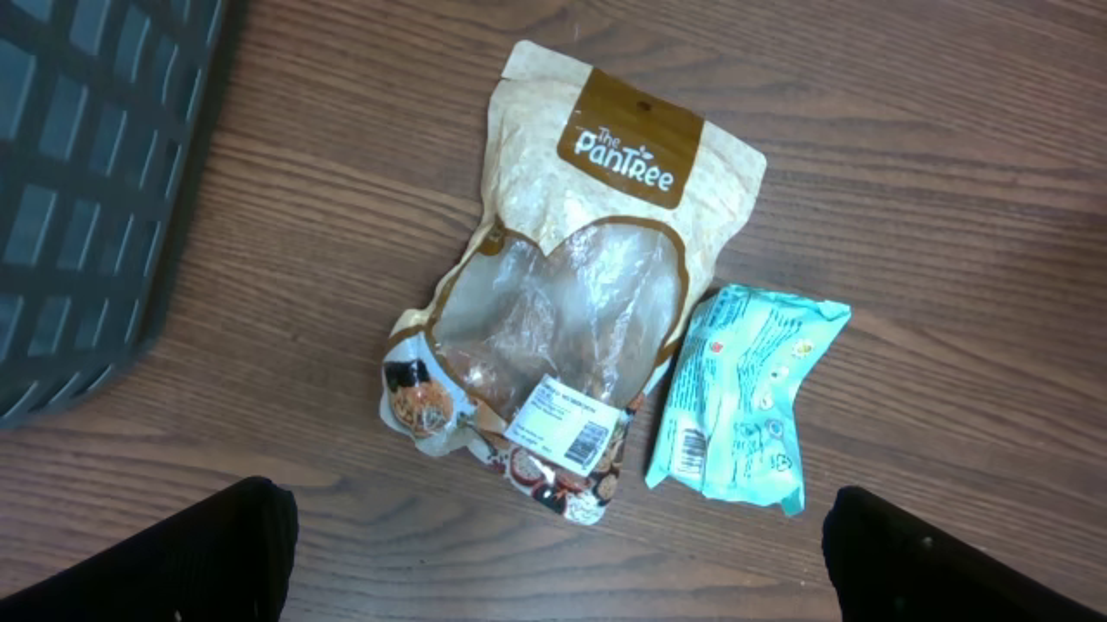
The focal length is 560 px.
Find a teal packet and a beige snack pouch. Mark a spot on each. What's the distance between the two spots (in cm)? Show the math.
Teal packet: at (763, 334), depth ≈ 28.6 cm
Beige snack pouch: at (524, 365), depth ≈ 27.4 cm
Offset in the image plane ≈ 12.2 cm
Depth offset = 28.6 − 27.4 = 1.2 cm
Straight-line distance = √(offset in the image plane² + depth offset²) = √(12.2² + 1.2²) = 12.3 cm
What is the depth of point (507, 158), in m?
0.28
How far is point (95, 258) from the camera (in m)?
0.21
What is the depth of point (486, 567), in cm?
30.7
